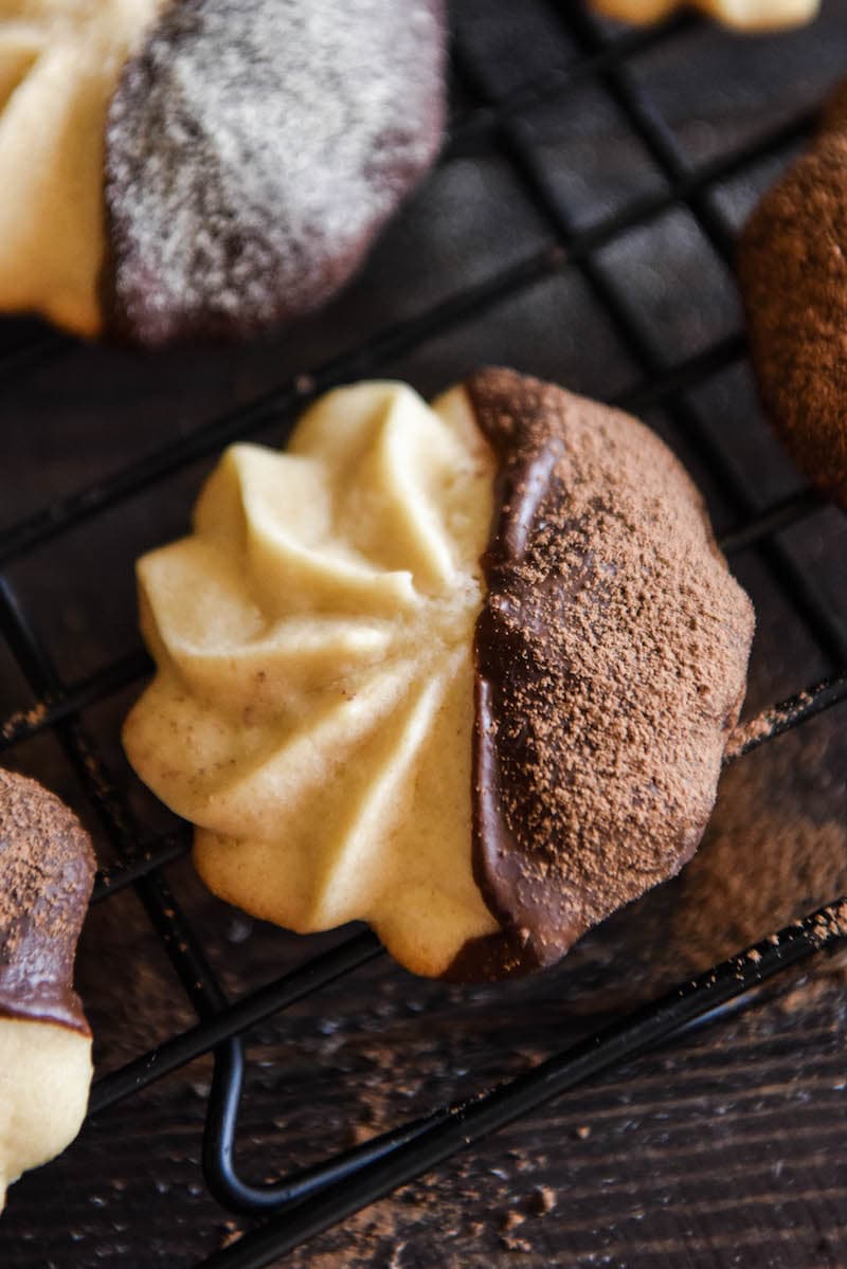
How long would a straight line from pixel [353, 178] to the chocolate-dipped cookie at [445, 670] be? 2.1 inches.
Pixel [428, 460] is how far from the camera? 7.4 inches.
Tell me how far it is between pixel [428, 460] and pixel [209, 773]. 1.3 inches.
